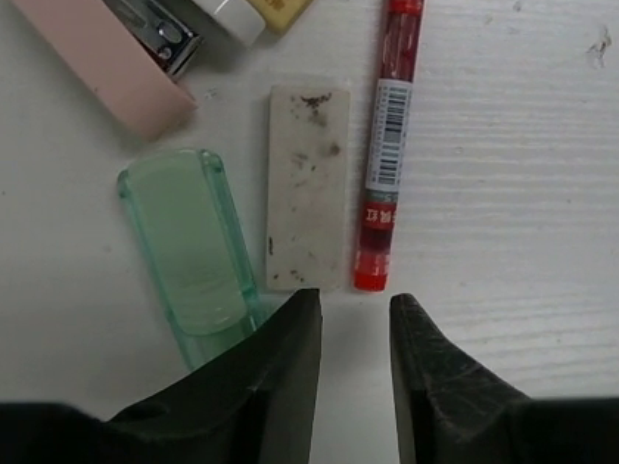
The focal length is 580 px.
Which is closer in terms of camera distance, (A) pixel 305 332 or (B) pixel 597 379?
(A) pixel 305 332

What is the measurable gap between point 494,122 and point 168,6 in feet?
0.299

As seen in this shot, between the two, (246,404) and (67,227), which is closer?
(246,404)

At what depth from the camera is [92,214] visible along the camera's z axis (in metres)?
0.164

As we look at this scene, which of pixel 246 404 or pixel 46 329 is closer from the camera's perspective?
pixel 246 404

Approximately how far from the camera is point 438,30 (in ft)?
0.514

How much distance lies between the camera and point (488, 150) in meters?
0.162

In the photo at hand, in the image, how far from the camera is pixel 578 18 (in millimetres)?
156

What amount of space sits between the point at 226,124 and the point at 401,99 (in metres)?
0.048

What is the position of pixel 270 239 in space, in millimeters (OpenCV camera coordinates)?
(-10, 2, 156)

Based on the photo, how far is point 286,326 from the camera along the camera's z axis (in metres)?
0.117

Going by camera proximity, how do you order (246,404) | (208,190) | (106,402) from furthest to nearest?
(106,402) > (208,190) > (246,404)

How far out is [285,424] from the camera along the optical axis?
3.91 inches

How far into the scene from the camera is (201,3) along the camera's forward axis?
131mm

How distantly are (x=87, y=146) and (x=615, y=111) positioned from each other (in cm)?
14.9

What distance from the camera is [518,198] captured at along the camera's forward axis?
0.164m

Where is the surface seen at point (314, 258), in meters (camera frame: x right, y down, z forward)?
(0.002, 0.007, 0.156)

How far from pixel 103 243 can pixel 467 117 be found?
0.353 feet

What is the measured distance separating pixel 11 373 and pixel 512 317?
146mm

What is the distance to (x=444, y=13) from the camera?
6.14 inches

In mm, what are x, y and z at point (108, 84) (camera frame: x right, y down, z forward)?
(-45, -34, 137)

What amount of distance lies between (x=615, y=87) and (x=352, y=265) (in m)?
0.093

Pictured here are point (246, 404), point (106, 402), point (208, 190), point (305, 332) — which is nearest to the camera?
point (246, 404)
